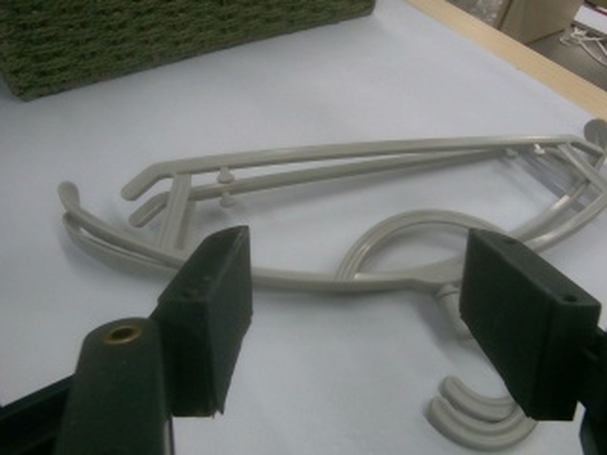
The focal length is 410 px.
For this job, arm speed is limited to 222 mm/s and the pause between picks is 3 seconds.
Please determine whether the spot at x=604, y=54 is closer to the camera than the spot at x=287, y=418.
no
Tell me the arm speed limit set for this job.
The arm speed limit is 222 mm/s.
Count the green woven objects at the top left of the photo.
There is one green woven object at the top left.
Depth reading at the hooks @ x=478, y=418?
20.9cm
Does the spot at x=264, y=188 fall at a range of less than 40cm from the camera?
yes
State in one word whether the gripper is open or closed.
Open
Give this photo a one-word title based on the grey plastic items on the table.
Hangers
